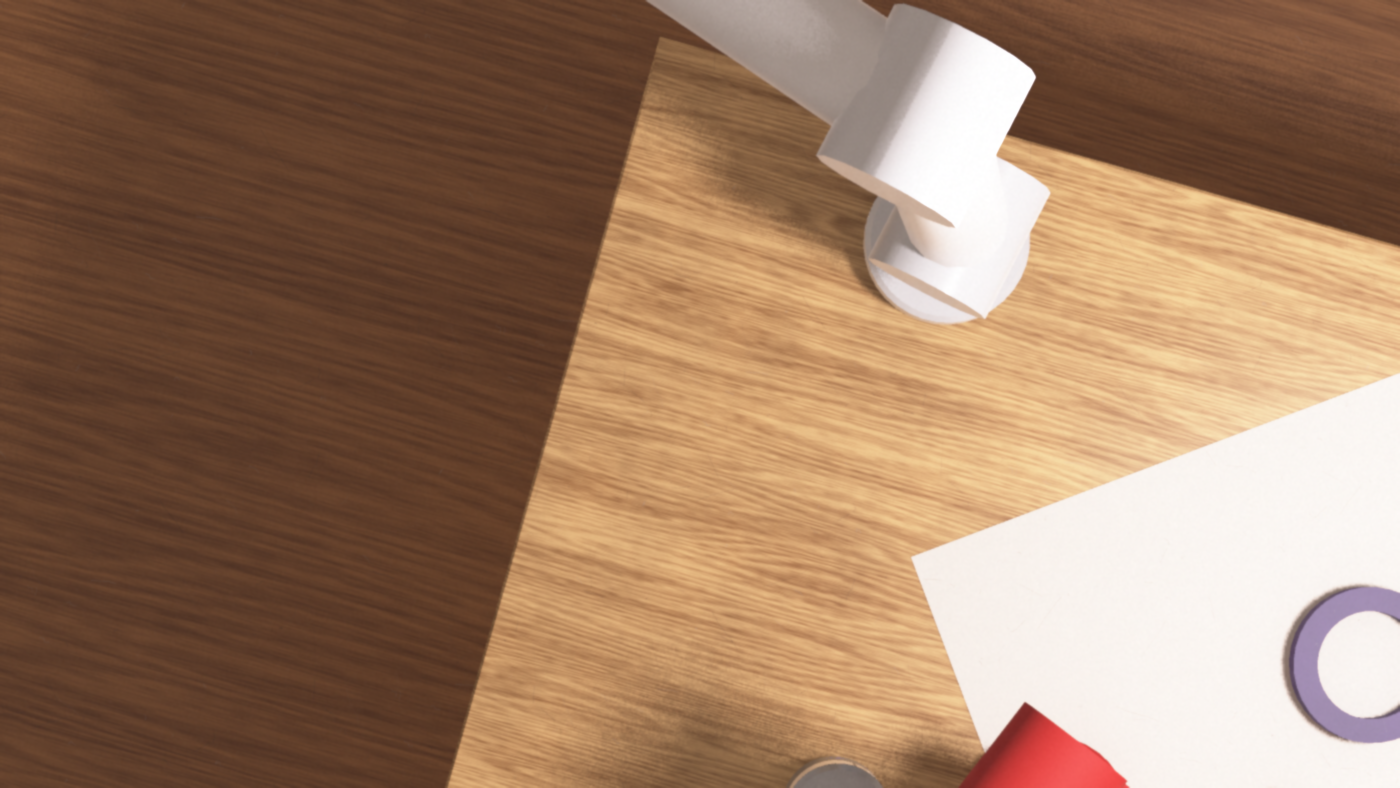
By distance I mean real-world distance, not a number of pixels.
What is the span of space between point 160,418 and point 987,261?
1096mm

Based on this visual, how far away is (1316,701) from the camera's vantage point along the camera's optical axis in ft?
9.629

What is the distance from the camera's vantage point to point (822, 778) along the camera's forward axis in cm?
284.8

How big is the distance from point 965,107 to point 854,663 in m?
0.746

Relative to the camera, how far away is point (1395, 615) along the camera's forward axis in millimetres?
2937

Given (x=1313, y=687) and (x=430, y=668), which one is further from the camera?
(x=430, y=668)

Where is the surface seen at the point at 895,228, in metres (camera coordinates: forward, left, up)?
(2.786, -0.131, 0.111)

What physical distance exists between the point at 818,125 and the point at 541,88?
715mm

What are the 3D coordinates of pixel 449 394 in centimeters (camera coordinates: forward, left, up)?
(364.1, 21.9, 0.0)

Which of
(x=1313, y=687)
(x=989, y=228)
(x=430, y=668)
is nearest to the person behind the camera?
(x=989, y=228)

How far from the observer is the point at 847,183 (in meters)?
2.974

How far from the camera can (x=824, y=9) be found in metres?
2.340

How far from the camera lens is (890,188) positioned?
2.315 meters

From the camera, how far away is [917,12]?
2314mm

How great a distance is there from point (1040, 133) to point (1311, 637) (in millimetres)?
828

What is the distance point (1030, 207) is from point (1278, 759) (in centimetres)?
46.1

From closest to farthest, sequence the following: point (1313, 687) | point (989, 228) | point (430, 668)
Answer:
point (989, 228)
point (1313, 687)
point (430, 668)

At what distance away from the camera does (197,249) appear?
3645mm

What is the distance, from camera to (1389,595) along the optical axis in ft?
9.638

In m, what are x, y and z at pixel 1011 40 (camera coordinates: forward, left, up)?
(3.652, -0.273, 0.310)

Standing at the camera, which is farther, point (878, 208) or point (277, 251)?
point (277, 251)

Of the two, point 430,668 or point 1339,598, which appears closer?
point 1339,598

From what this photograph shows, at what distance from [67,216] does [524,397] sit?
431 mm
